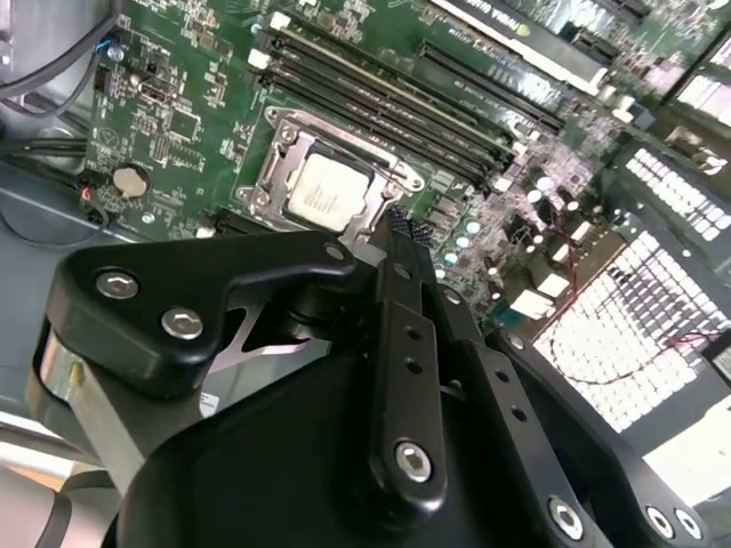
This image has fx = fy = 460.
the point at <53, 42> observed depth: 253 mm
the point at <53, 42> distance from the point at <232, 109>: 107 mm
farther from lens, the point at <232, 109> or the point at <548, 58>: The point at <232, 109>
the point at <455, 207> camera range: 286 mm
